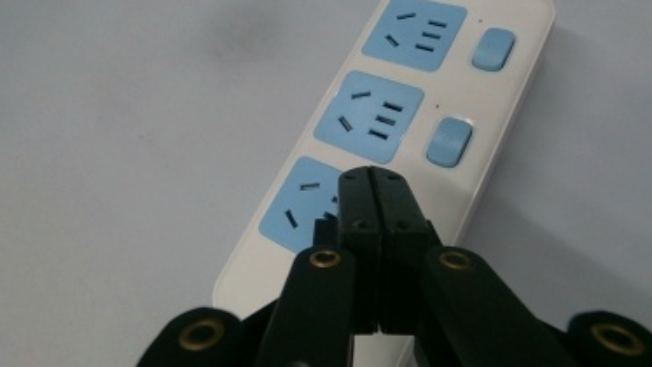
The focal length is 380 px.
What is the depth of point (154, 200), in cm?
19.6
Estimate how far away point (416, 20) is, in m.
0.16
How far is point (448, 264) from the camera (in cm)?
6.8
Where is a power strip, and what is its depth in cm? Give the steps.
Pixel: (413, 114)
Endpoints: (314, 112), (474, 206)
Span in pixels = √((474 - 314)² + (206 - 112)²) = 186 px
Actual span ≈ 7.1 cm
Distance = focal length × actual span / span in pixels = 380 × 7.1 / 186 = 14.5 cm
